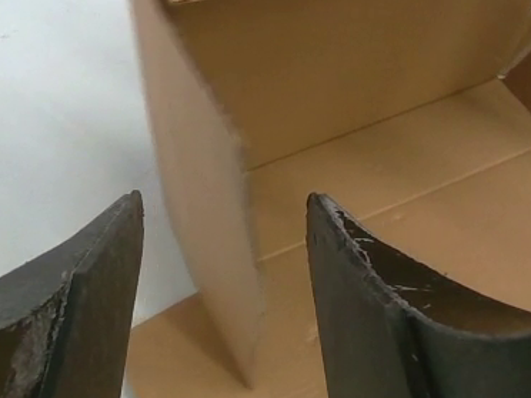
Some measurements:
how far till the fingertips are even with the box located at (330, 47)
About 139 millimeters, forward only.
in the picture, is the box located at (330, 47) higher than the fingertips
Yes.
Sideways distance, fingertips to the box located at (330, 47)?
Best guess: 55 millimeters to the right.
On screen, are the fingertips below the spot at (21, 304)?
No.
